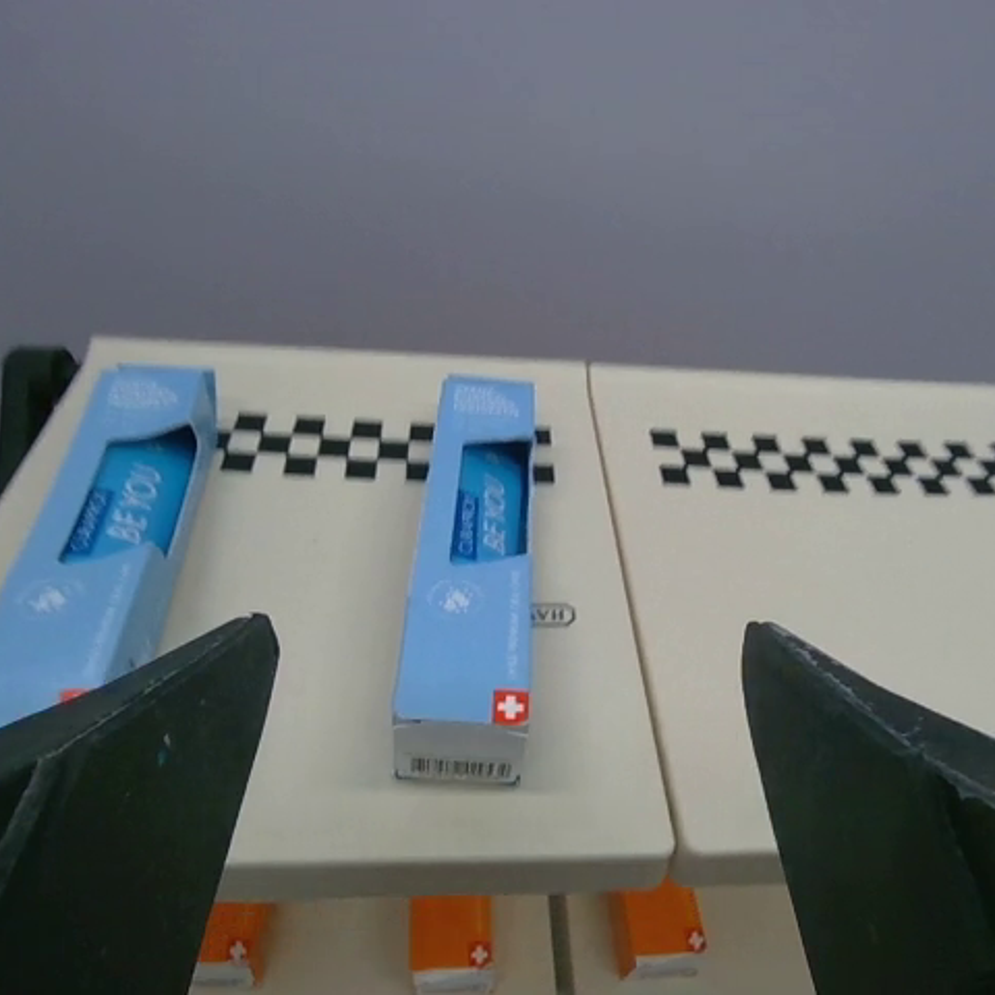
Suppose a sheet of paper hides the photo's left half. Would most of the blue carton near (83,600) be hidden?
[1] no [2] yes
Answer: [2]
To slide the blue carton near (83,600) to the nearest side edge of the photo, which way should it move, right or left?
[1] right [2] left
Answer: [2]
